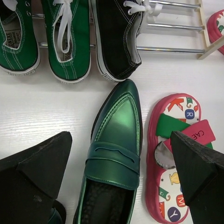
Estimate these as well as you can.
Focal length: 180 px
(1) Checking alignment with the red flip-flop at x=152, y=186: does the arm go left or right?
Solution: The red flip-flop at x=152, y=186? right.
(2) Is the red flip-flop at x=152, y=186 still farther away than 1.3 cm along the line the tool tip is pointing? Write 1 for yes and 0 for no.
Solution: 1
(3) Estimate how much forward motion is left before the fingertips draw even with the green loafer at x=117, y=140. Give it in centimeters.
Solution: Around 7.4 cm forward.
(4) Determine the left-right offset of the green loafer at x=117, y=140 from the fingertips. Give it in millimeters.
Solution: I'd say 11 mm left.
